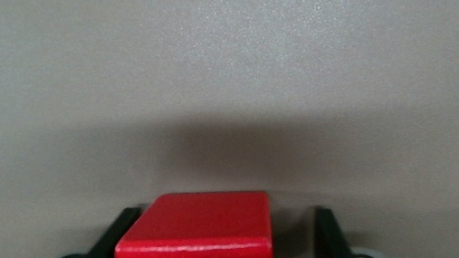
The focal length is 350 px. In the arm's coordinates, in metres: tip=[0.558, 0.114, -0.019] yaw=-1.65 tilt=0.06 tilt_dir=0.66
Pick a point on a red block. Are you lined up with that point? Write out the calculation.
Red block: at (198, 243)
Where the gripper would land: (227, 221)
Error right in the picture ≈ -0.003 m
Error up in the picture ≈ 0.018 m (as if seen from straight overhead; perspective puts the point's pixel below the landing spot)
Picture right, in the arm's axes = (cos(yaw), sin(yaw)) = (cos(-1.65), sin(-1.65)) = (-0.079, -0.997)
Picture up, in the arm's axes = (-sin(yaw), cos(yaw)) = (0.997, -0.079)
Move = error right · picture right + error up · picture up = -0.003 · (-0.079, -0.997) + 0.018 · (0.997, -0.079) = (0.018, 0.002) m
Target = tip + move = (0.558, 0.114) + (0.018, 0.002) = (0.576, 0.116) m
Length of the move = √(0.018² + 0.002²) = 0.018 m
Lined up (within 0.02 m)? 0.018 < 0.02, so yes
